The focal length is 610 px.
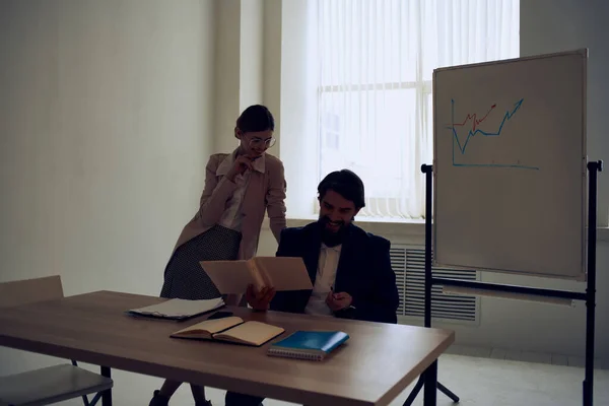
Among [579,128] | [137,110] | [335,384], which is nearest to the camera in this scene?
[335,384]

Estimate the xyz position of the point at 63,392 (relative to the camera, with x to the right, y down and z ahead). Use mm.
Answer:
(-803, 631, 2020)

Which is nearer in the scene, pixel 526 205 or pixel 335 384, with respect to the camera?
pixel 335 384

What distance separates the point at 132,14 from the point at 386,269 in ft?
7.90

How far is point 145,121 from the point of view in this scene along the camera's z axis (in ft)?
12.5

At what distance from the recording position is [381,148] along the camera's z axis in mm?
4906

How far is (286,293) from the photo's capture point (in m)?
2.29

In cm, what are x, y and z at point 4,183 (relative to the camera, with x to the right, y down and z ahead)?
(-142, -9, 287)

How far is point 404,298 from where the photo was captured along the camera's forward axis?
4.48m

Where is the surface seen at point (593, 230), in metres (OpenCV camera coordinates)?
(1.16, 0.11, 2.43)

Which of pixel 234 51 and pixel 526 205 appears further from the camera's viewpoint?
pixel 234 51

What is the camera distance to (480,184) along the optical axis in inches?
110

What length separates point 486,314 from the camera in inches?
167

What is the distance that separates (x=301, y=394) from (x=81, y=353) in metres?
0.64

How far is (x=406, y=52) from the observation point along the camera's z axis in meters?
4.85

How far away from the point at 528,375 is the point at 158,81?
294cm

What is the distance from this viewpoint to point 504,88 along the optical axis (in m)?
2.72

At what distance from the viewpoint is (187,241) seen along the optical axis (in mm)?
2635

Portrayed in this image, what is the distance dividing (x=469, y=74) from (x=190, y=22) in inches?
89.1

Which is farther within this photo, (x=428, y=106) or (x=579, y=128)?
(x=428, y=106)

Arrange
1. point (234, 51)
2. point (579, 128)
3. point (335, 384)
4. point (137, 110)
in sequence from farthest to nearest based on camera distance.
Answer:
1. point (234, 51)
2. point (137, 110)
3. point (579, 128)
4. point (335, 384)

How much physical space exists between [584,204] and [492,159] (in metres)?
0.43

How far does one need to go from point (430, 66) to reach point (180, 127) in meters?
2.01
